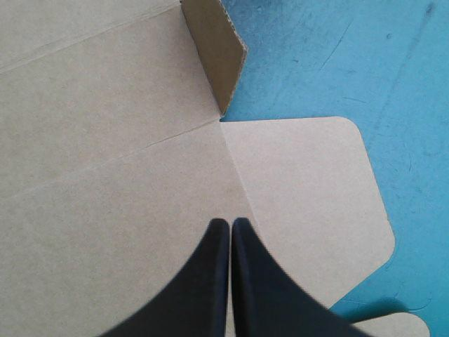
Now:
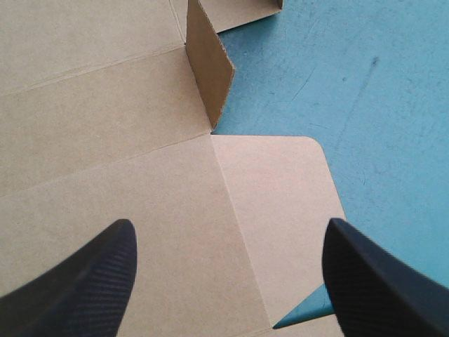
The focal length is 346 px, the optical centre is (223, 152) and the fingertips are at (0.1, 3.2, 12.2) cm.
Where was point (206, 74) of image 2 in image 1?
[210, 47]
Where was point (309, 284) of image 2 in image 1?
[341, 287]
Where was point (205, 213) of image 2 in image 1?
[218, 215]
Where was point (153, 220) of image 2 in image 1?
[158, 225]
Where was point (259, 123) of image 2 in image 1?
[279, 101]
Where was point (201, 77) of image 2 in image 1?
[204, 50]
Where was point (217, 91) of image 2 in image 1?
[225, 72]
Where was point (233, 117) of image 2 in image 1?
[246, 95]
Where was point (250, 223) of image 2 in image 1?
[272, 224]
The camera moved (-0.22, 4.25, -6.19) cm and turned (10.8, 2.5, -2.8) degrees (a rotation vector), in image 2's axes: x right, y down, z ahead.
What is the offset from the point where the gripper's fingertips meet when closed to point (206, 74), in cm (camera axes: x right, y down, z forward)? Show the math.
Same point in image 1: (210, 47)
Lens distortion: small
Without the rotation = (210, 47) rotated by (-10.8, -2.5, 2.8) degrees = (199, 114)
Parallax in y = 114 − 74 = 40 px
Pixels from centre = 114 − 152 = -38 px
Depth = (focal length × move down − pixels from centre × move ahead) ÷ parallax = (346 × 4.25 − (-38) × (-6.19)) ÷ 40 = (1470.5 − 235.22) ÷ 40 = 1235.28 ÷ 40 = 30.9 cm
Right of the camera = (x − centre x) × depth ÷ focal length = (206 − 223) × 30.9 ÷ 346 = -1.5 cm
Down from the camera = (y − centre y) × depth ÷ focal length = (74 − 152) × 30.9 ÷ 346 = -7.0 cm
Offset = (right, down, depth) − fingertips = (-1.5, -7.0, 30.9) − (0.1, 3.2, 12.2) = (-1.6, -10.2, 18.7) cm
Would closing now pinch that exact spot? no
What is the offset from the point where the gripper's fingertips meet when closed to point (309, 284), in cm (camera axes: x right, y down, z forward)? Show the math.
Same point in image 1: (341, 287)
Lens distortion: small
Without the rotation = (341, 287) rotated by (-10.8, -2.5, 2.8) degrees = (326, 372)
Parallax in y = 372 − 284 = 88 px
Pixels from centre = 372 − 152 = 220 px
Depth = (focal length × move down − pixels from centre × move ahead) ÷ parallax = (346 × 4.25 − 220 × (-6.19)) ÷ 88 = (1470.5 − (-1361.8)) ÷ 88 = 2832.3 ÷ 88 = 32.2 cm
Right of the camera ≈ 7.8 cm
Down from the camera ≈ 12.2 cm
Offset = (right, down, depth) − fingertips = (7.8, 12.2, 32.2) − (0.1, 3.2, 12.2) = (7.7, 9.0, 20.0) cm
Would closing now pinch that exact spot? no
